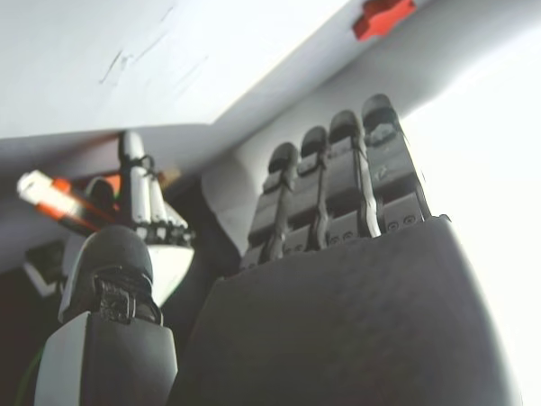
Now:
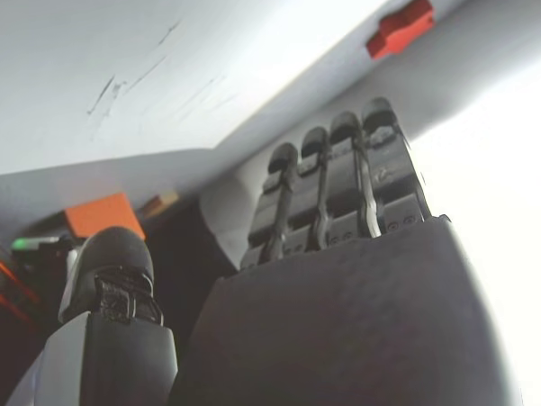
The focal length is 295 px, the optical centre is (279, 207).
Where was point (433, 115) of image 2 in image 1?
[418, 96]
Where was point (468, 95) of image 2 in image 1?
[450, 77]
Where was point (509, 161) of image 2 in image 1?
[488, 139]
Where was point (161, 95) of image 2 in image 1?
[162, 69]
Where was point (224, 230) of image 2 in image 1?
[224, 209]
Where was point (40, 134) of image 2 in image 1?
[60, 100]
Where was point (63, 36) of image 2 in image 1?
[82, 13]
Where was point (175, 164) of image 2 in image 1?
[177, 139]
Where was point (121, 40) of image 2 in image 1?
[128, 18]
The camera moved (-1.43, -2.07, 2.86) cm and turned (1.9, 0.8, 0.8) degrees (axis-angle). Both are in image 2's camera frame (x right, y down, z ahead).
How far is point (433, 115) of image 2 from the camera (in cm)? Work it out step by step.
Match in image 1: (418, 96)
Lens distortion: small
Corrected for the turn = (418, 96) rotated by (-1.9, -0.8, -0.8) degrees = (410, 106)
Parallax in x = 410 − 433 = -23 px
Pixels from centre = 410 − 279 = 131 px
Depth = (focal length × move right − pixels from centre × move ahead) / parallax = (295 × (-1.43) − 131 × 2.86) / (-23) = (-421.85 − 374.66) / (-23) = -796.51 / (-23) = 34.6 cm
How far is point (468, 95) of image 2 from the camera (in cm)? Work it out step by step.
Match in image 1: (450, 77)
Lens distortion: small
Corrected for the turn = (450, 77) rotated by (-1.9, -0.8, -0.8) degrees = (440, 87)
Parallax in x = 440 − 468 = -28 px
Pixels from centre = 440 − 279 = 161 px
Depth = (focal length × move right − pixels from centre × move ahead) / parallax = (295 × (-1.43) − 161 × 2.86) / (-28) = (-421.85 − 460.46) / (-28) = -882.31 / (-28) = 31.5 cm
